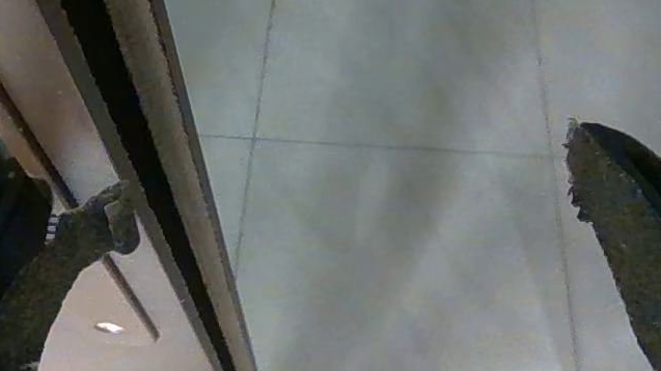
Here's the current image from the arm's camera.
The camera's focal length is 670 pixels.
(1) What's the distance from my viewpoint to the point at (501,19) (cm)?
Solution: Depth: 140 cm.
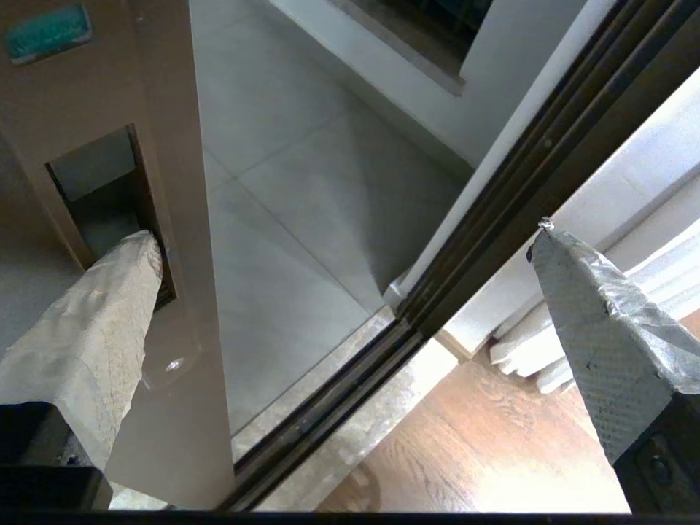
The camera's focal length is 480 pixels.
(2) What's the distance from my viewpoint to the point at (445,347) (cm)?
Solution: Depth: 125 cm.
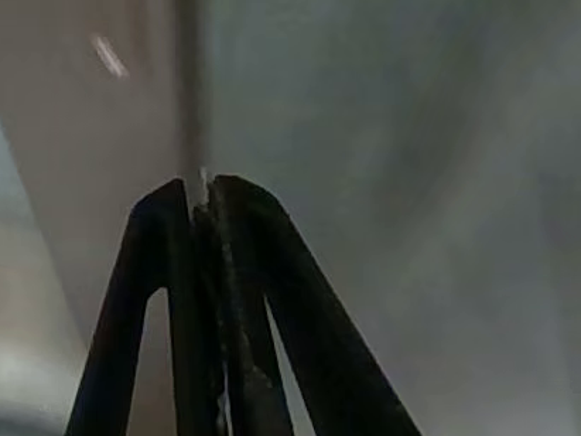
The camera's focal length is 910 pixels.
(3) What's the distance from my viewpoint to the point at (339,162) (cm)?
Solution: Depth: 135 cm.
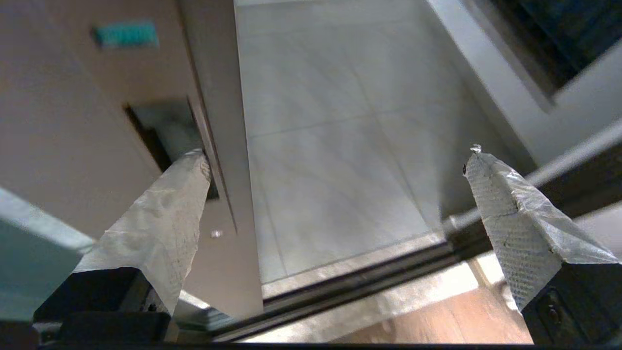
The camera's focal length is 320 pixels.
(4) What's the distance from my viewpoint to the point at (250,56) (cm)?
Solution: Depth: 152 cm.
